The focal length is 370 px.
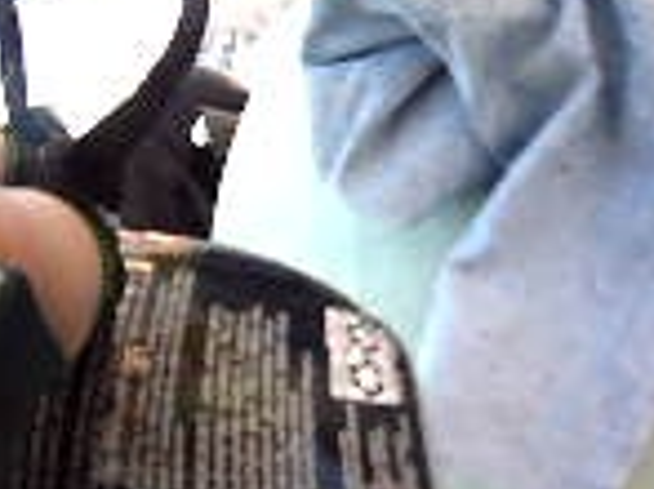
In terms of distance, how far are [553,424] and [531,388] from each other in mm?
21

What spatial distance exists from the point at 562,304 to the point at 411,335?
0.085 meters

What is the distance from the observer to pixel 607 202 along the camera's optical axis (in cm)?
12.3

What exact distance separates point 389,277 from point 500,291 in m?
0.068

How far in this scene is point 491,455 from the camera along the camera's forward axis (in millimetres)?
148

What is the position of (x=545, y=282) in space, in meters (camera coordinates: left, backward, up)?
(-0.097, -0.143, -0.017)

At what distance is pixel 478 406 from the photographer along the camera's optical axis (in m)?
0.156

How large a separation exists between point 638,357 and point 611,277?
0.129 ft

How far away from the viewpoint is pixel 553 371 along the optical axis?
136mm

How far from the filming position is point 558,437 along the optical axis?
0.421 feet

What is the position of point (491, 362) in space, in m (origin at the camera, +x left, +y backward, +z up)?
(-0.076, -0.155, -0.057)

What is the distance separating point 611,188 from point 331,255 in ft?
0.554

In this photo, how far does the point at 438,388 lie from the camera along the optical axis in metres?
0.170

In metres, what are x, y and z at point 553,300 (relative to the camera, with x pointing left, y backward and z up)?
(-0.100, -0.139, -0.025)

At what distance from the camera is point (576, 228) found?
0.133 meters

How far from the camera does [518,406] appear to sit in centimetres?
14.4

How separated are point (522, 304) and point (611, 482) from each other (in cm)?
10.3

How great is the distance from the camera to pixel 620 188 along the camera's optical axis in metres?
0.118
